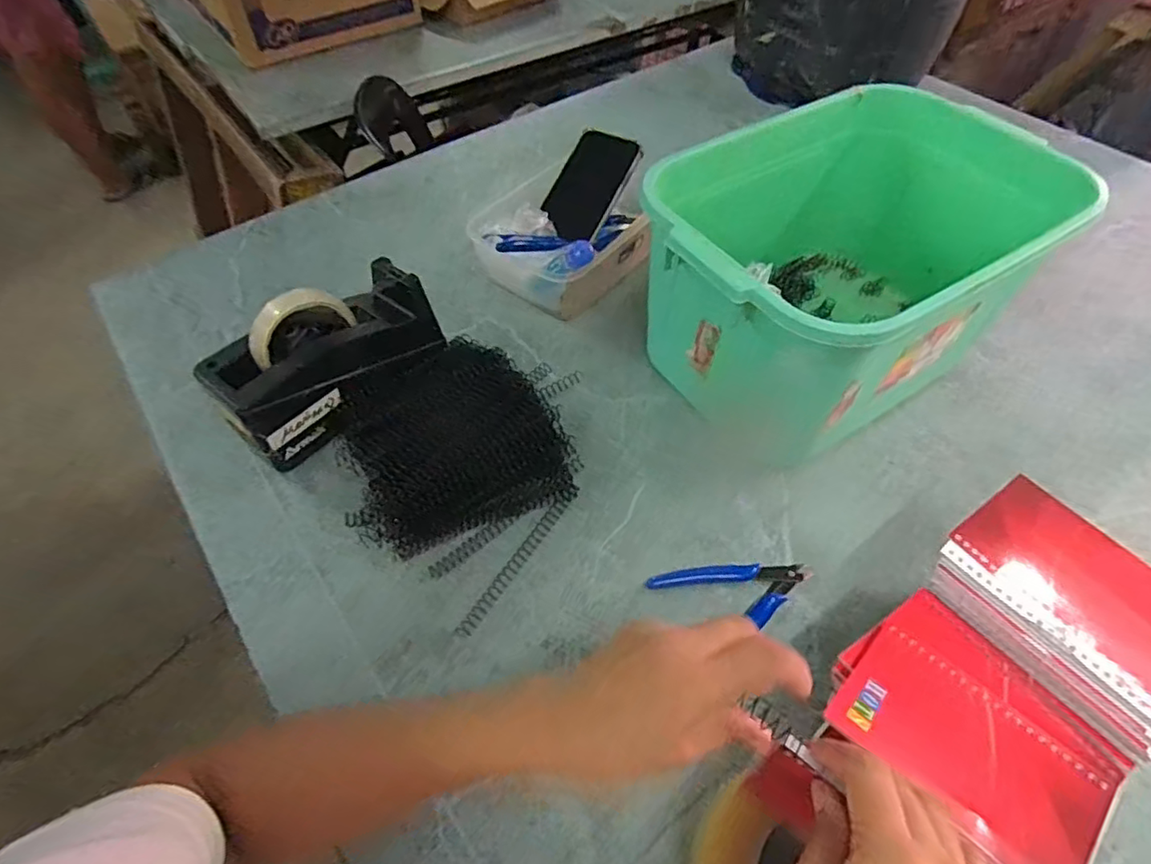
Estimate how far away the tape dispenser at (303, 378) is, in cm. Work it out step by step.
Endpoints: (233, 427), (415, 274)
Actual span ~ 22.0 cm
Span in pixels = sqrt((415 - 233)**2 + (427 - 274)**2) = 238 px
Focal length ~ 600 px
Depth = focal length * actual span / span in pixels = 600 * 22.0 / 238 = 55.5 cm
